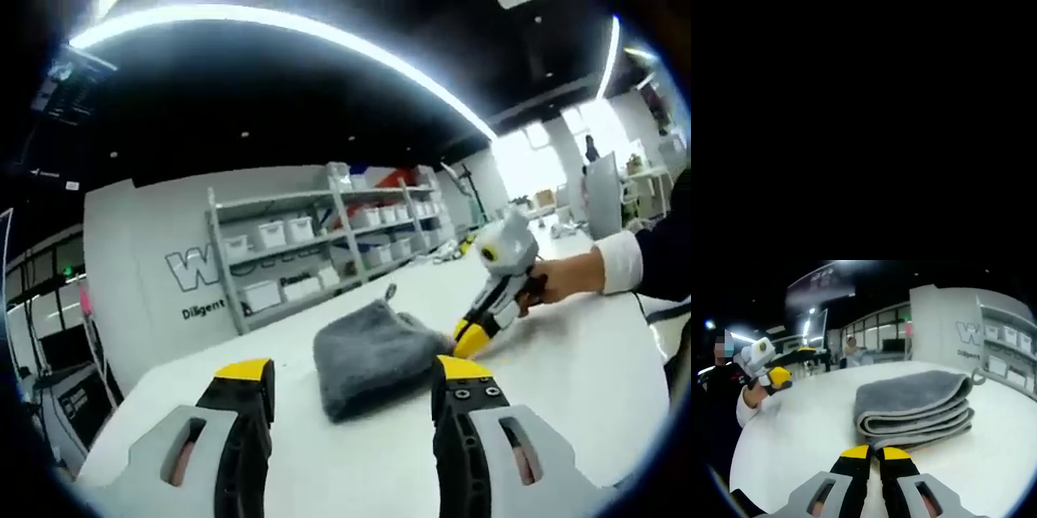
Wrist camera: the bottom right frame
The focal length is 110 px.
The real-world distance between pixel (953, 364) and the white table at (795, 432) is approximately 8.8 feet.
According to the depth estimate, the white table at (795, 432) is 0.5 feet from the camera.
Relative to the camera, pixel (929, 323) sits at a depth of 6.5 feet.
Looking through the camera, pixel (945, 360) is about 6.8 feet away.
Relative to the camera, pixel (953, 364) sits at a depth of 6.3 feet.
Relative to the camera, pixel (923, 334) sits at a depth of 7.2 feet.
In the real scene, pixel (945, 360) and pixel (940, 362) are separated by 0.4 feet, point to point.
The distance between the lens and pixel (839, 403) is 0.9 feet.
